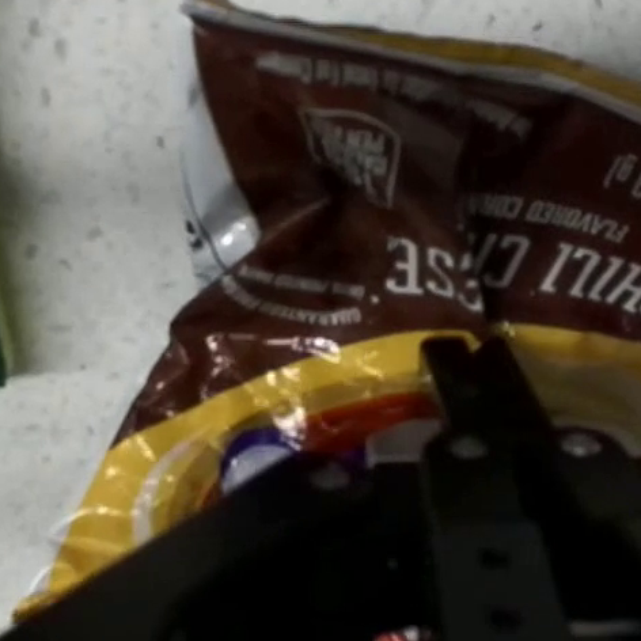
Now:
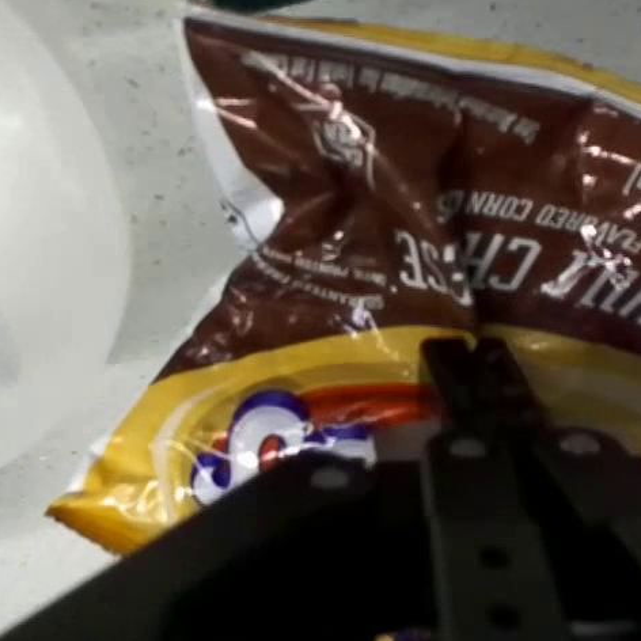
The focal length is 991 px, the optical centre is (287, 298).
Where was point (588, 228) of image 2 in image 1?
moved
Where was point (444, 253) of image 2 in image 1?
moved
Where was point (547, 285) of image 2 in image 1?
moved
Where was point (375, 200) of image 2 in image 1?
moved
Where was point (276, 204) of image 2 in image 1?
moved
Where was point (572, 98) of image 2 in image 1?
moved
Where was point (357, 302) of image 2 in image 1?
moved
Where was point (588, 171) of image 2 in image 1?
moved
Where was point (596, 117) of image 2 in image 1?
moved
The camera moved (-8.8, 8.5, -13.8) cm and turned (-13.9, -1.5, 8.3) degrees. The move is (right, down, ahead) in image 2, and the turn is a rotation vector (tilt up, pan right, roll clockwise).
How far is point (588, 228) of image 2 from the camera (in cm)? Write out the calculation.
In image 1: it moved, so can't triangulate
Depth by eye ≈ 15.7 cm
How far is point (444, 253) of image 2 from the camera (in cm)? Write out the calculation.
In image 1: it moved, so can't triangulate
Depth by eye ≈ 15.3 cm
